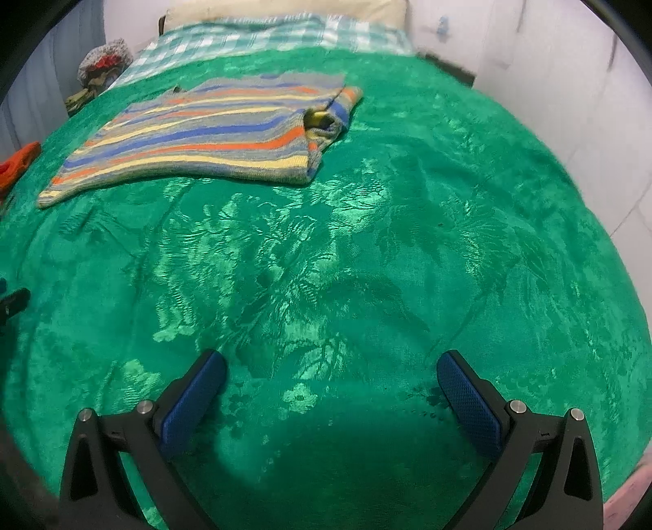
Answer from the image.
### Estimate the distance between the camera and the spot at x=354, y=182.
14.9 cm.

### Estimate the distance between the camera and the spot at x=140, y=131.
18.9 cm.

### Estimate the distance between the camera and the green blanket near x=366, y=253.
12.3 cm.

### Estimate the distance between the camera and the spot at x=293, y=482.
6.9 cm.

